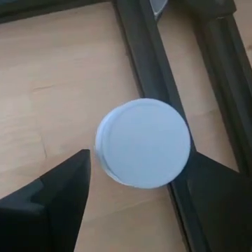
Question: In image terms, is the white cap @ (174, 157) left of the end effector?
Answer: No

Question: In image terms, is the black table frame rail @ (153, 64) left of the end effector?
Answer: No

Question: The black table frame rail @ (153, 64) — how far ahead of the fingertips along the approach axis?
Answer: 59 mm

